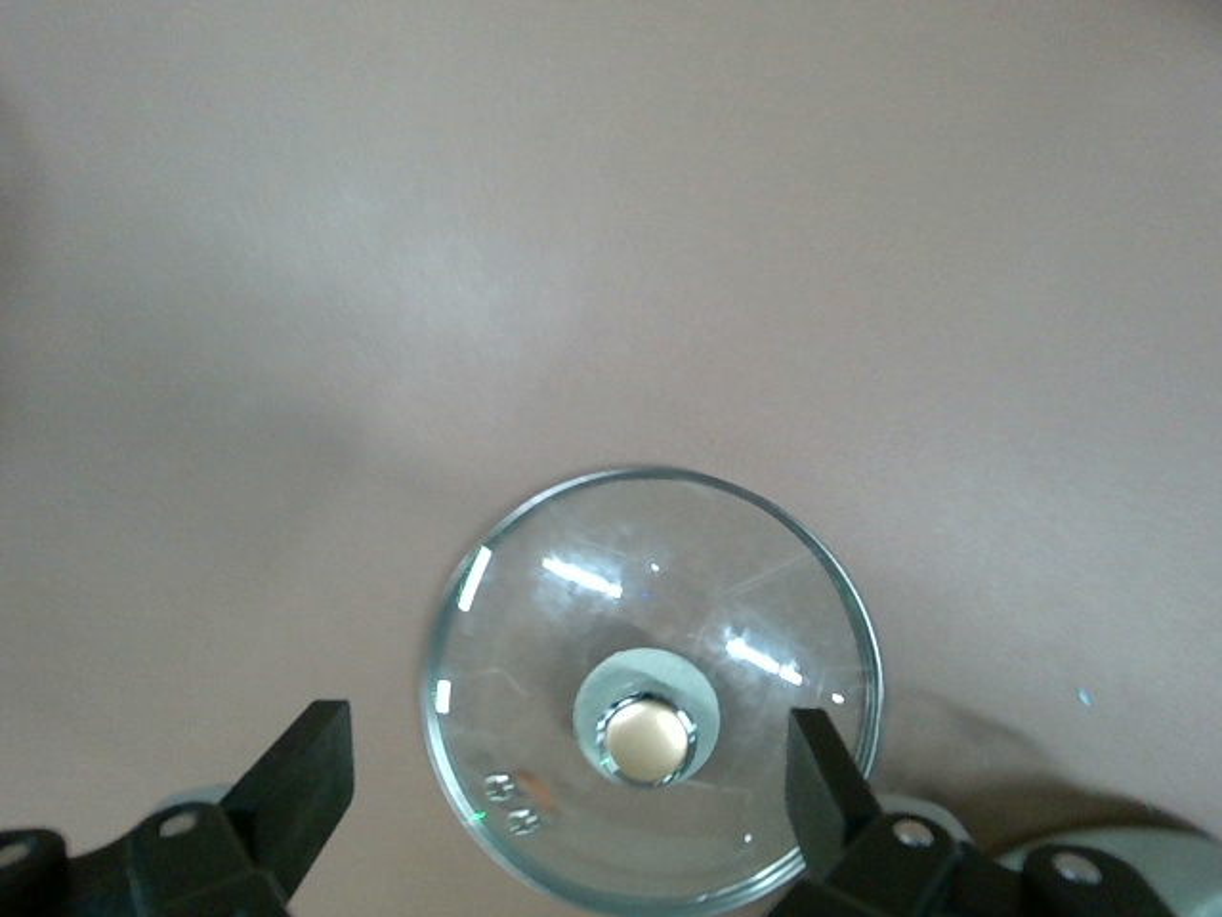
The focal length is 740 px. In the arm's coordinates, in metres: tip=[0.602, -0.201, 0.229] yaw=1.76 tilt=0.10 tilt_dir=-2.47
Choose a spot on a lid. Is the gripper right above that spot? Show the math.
Lid: pixel (573, 572)
Spot straight below the gripper: (619, 584)
Offset right in the picture ≈ -0.025 m
Offset up in the picture ≈ 0.007 m
Picture right, in the arm's axes = (cos(yaw), sin(yaw)) = (cos(1.76), sin(1.76)) = (-0.188, 0.982)
Picture up, in the arm's axes = (-sin(yaw), cos(yaw)) = (-0.982, -0.188)
Move = offset right × picture right + offset up × picture up = -0.025 × (-0.188, 0.982) + 0.007 × (-0.982, -0.188) = (-0.002, -0.026) m
New position = tip + move = (0.602, -0.201) + (-0.002, -0.026) = (0.600, -0.227) m
Distance to move = √((-0.002)² + (-0.026)²) = 0.026 m
Lined up (within 0.02 m)? 0.026 ≥ 0.02, so no
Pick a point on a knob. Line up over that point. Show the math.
Knob: pixel (650, 740)
Spot straight below the gripper: (619, 584)
Offset right in the picture ≈ 0.015 m
Offset up in the picture ≈ -0.061 m
Picture right, in the arm's axes = (cos(yaw), sin(yaw)) = (cos(1.76), sin(1.76)) = (-0.188, 0.982)
Picture up, in the arm's axes = (-sin(yaw), cos(yaw)) = (-0.982, -0.188)
Move = offset right × picture right + offset up × picture up = 0.015 × (-0.188, 0.982) + (-0.061) × (-0.982, -0.188) = (0.057, 0.026) m
New position = tip + move = (0.602, -0.201) + (0.057, 0.026) = (0.659, -0.175) m
Distance to move = √(0.057² + 0.026²) = 0.063 m
Already lined up (within 0.02 m)? 0.063 ≥ 0.02, so no
